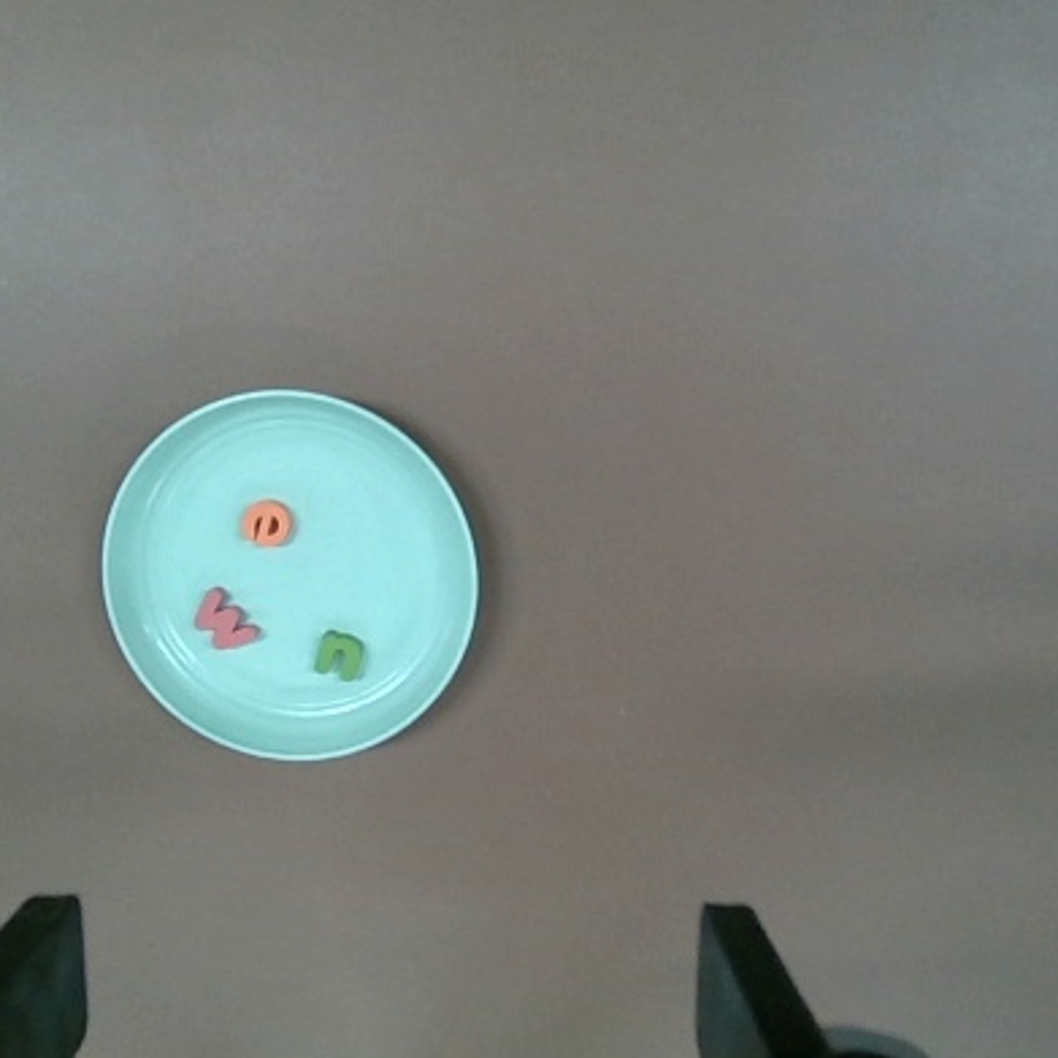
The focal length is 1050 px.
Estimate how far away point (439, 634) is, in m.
0.55
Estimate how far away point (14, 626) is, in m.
0.59
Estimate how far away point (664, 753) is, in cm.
57.0
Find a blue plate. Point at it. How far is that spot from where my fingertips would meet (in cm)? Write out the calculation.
Where the fingertips would meet: pixel (400, 926), depth ≈ 16.4 cm
Blue plate: pixel (369, 569), depth ≈ 55.8 cm
Forward = object depth − fingertip depth = 55.8 − 16.4 = 39.4 cm
Right of the fingertips ≈ -4.2 cm
Down from the fingertips ≈ -4.7 cm
Distance = √(forward² + right² + down²) = √(39.4² + (-4.2)² + (-4.7)²) = 39.9 cm
